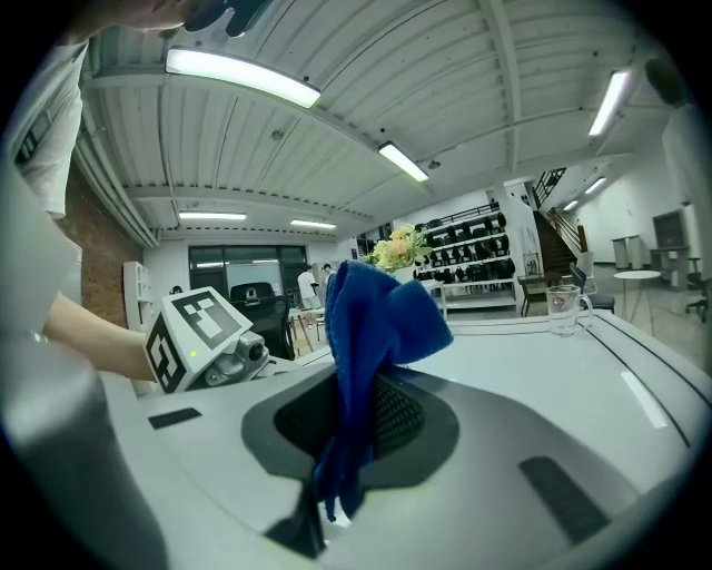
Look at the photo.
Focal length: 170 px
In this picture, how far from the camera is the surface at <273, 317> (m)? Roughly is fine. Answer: 1.11 metres
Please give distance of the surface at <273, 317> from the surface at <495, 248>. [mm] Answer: 3505 millimetres
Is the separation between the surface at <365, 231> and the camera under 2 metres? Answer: no
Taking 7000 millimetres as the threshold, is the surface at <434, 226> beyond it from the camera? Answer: no
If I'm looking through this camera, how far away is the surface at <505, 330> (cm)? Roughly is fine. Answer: 34 centimetres
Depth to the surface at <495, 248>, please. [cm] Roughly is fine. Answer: 250 centimetres
